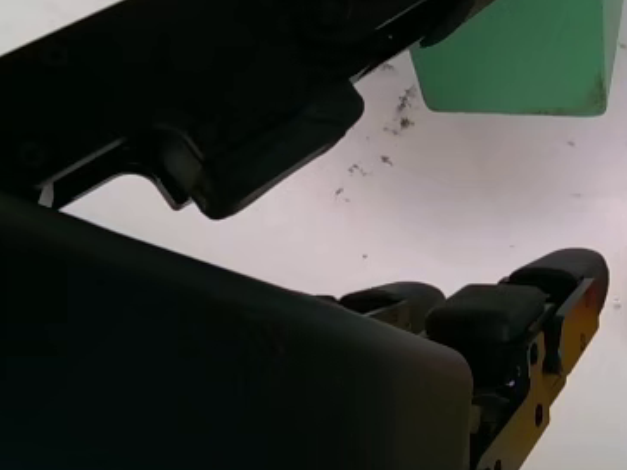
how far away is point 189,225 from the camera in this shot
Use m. about 0.414 metres
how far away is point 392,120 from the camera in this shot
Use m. about 0.269 metres
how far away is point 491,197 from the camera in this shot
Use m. about 0.288 metres
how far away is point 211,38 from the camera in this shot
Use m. about 0.085 metres
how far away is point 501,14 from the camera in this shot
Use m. about 0.143 metres
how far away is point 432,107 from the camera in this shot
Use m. about 0.173 metres
